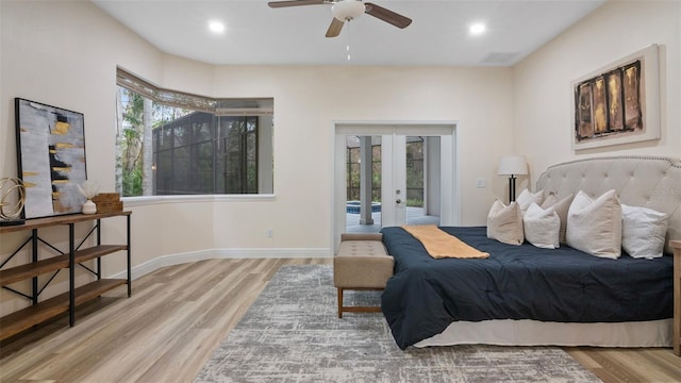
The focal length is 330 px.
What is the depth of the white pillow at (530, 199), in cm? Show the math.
Opposite edges: (518, 204), (543, 190)
Physical span: about 30.9 cm
Span in pixels = sqrt((543 - 518)^2 + (204 - 190)^2) = 29 px
Depth = focal length * physical span / span in pixels = 330 * 30.9 / 29 = 351.6 cm
